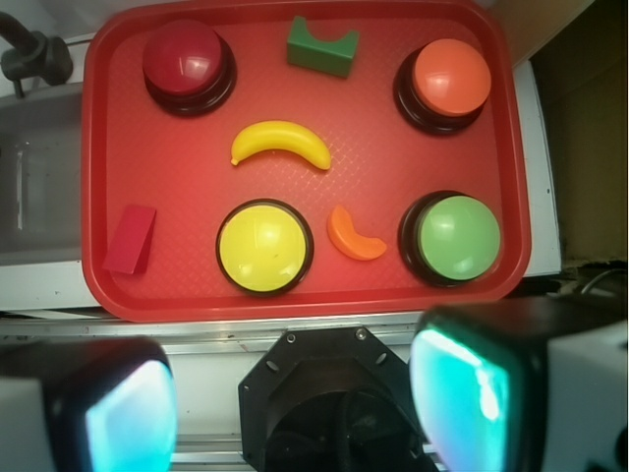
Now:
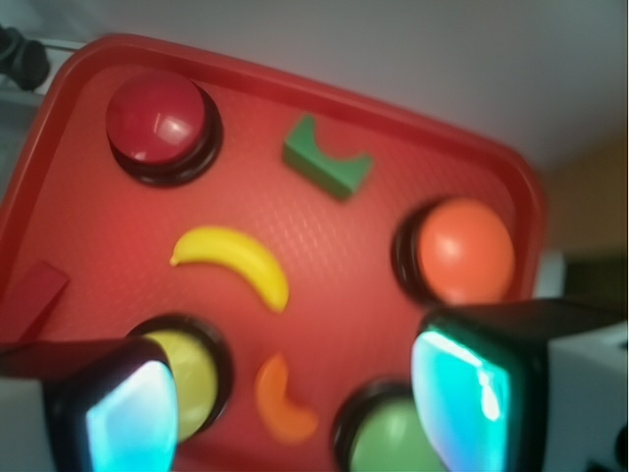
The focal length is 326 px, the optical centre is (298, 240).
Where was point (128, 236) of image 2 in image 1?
[191, 158]
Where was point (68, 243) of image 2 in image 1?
[146, 180]
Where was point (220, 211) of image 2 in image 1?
[255, 116]
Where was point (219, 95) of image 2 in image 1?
[220, 31]
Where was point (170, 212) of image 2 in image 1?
[217, 130]
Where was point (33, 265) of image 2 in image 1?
[125, 206]
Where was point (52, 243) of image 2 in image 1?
[134, 185]
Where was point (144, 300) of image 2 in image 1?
[222, 200]
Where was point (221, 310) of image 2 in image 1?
[283, 187]
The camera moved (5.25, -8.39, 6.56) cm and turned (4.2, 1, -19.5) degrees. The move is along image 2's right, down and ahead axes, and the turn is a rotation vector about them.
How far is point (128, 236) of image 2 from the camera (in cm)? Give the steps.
Same point in image 1: (191, 158)
Lens distortion: small
Without the rotation = (191, 158) rotated by (-4.2, -1, 19.5) degrees = (216, 151)
Disparity in x = 216 - 128 = 88 px
Pixels from centre = 216 - 298 = -82 px
Depth = (focal length · move right - pixels from centre · move ahead) / disparity = (326 · 5.25 - (-82) · 6.56) / 88 = (1711.5 - (-537.92)) / 88 = 2249.42 / 88 = 25.6 cm
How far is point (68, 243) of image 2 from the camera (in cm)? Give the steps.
Same point in image 1: (146, 180)
Lens distortion: too large to triangulate
Depth ≈ 24.3 cm
